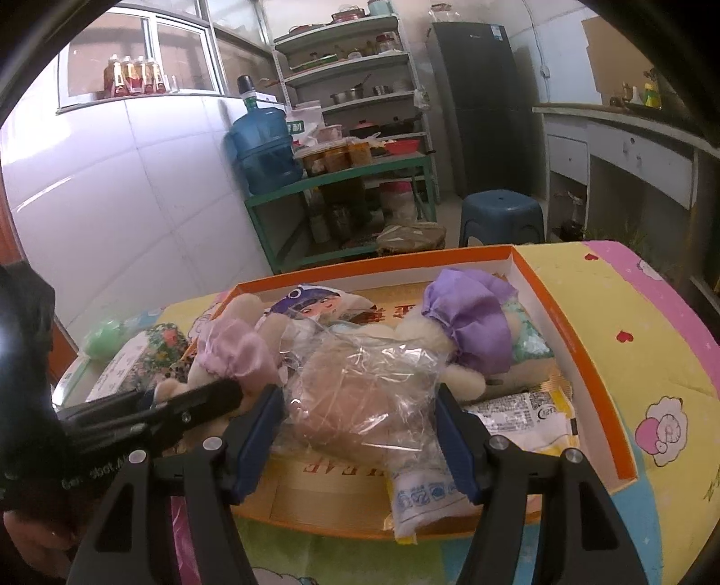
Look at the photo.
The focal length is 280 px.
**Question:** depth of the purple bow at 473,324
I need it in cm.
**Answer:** around 12.6 cm

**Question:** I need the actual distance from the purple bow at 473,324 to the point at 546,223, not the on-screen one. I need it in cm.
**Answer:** around 141.0 cm

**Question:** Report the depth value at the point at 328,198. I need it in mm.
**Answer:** around 1809 mm

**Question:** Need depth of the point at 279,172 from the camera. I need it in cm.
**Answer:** around 107.5 cm

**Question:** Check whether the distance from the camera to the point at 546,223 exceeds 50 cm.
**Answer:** yes

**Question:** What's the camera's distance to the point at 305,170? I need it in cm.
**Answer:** around 110.9 cm

